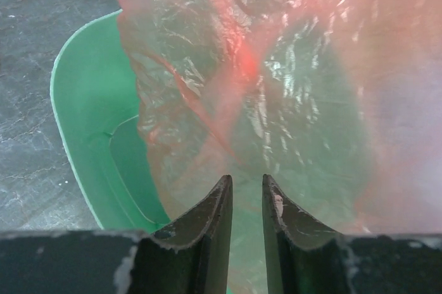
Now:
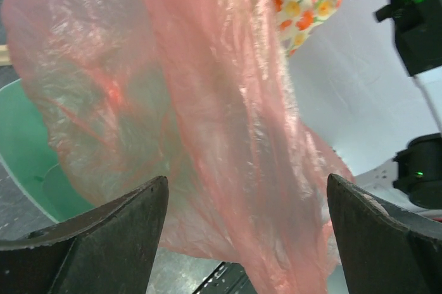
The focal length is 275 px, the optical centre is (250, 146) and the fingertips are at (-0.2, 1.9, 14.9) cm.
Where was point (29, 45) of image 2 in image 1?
out of view
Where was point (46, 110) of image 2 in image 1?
[145, 73]
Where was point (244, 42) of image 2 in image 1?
out of view
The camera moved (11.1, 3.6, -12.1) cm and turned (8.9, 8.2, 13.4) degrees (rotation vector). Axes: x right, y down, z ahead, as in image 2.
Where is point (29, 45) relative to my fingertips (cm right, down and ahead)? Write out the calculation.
In image 1: out of view, so can't triangulate
Depth by eye ~ 25.6 cm
Right of the camera ~ -20.9 cm
Down from the camera ~ -9.6 cm
From the fingertips = (right, down, depth) - fingertips = (-20.9, -9.6, 25.6) - (-0.2, 1.9, 14.9) = (-20.7, -11.5, 10.7) cm
Between the fingers? no
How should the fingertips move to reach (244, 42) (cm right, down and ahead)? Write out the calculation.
In image 1: out of view, so can't triangulate
Depth by eye ~ 15.9 cm
Right of the camera = (x - centre x) * depth / focal length = (244 - 250) * 15.9 / 275 = -0.3 cm
Down from the camera = (y - centre y) * depth / focal length = (42 - 146) * 15.9 / 275 = -6.0 cm
From the fingertips = (right, down, depth) - fingertips = (-0.3, -6.0, 15.9) - (-0.2, 1.9, 14.9) = (-0.1, -7.9, 1.0) cm
Between the fingers? no
